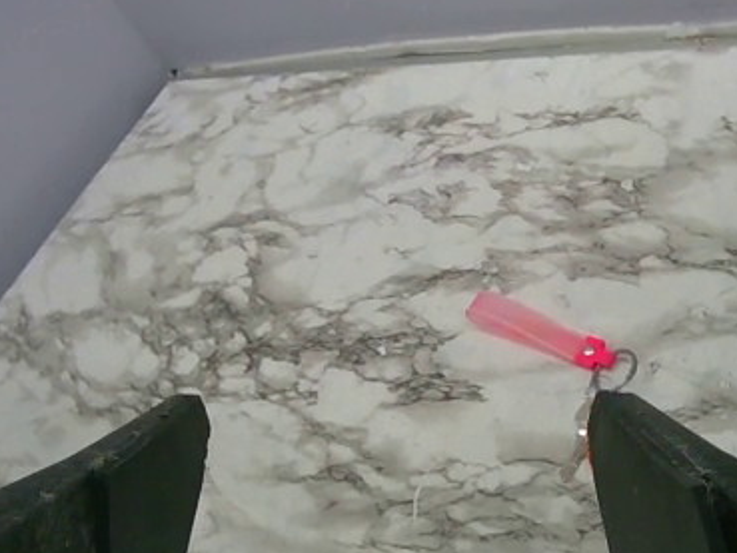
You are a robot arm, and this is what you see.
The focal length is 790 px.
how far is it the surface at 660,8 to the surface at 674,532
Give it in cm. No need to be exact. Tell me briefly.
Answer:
The straight-line distance between the surface at 660,8 and the surface at 674,532 is 62 centimeters.
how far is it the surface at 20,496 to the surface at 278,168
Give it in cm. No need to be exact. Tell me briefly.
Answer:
The straight-line distance between the surface at 20,496 and the surface at 278,168 is 65 centimeters.
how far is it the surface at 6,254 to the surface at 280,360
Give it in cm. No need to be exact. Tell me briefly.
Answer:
The straight-line distance between the surface at 6,254 and the surface at 280,360 is 43 centimeters.
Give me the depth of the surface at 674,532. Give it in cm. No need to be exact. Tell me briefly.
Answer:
Measured from the camera, the surface at 674,532 is 10 centimeters away.
